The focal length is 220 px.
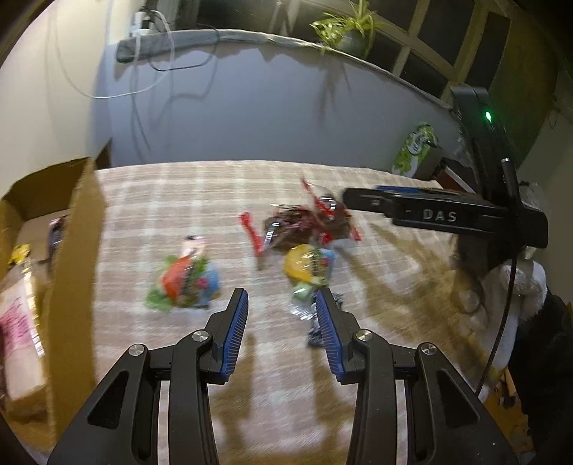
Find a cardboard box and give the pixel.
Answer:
(82, 222)

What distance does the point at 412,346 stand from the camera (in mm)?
166

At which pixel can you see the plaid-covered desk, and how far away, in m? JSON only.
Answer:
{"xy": [179, 200], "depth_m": 0.219}

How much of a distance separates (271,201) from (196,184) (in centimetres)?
9.2

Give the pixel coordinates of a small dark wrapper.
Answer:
[317, 331]

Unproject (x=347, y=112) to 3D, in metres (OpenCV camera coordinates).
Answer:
(0.230, -0.438, 0.660)

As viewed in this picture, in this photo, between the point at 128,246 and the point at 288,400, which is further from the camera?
the point at 128,246

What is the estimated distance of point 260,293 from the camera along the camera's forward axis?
177mm

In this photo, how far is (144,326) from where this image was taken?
13.3 centimetres

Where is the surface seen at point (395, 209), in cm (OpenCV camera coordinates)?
(7.0, -1.7, 12.3)

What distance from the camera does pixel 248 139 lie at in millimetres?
675

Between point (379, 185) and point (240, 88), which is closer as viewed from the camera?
point (379, 185)

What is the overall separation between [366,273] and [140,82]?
71.3 cm

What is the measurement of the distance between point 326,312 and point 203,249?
0.430 feet

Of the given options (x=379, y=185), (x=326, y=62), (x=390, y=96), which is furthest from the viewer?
(x=390, y=96)

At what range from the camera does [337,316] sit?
0.092 metres

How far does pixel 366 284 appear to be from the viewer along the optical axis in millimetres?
205

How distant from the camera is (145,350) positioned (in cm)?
6.2

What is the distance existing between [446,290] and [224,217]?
0.933 ft

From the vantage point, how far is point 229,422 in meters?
0.105
